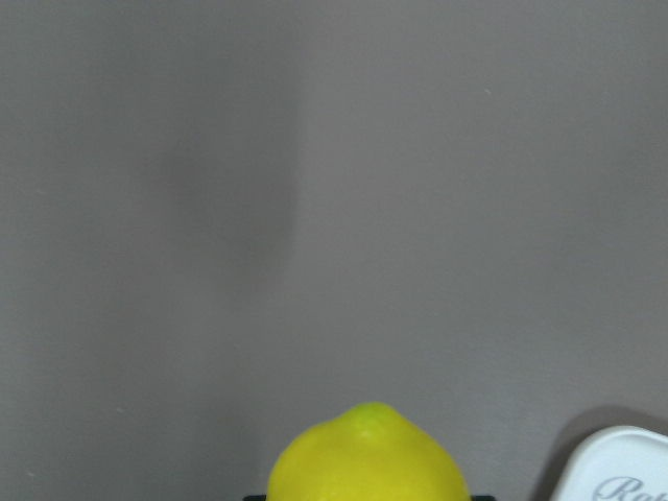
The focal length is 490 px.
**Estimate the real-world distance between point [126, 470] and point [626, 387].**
roughly 32 centimeters

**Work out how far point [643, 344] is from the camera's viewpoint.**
Estimated at 29 centimeters.

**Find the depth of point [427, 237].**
It's about 29 centimeters away.

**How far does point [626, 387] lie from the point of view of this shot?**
Approximately 30 centimeters.

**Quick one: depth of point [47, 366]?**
30 centimeters, roughly.

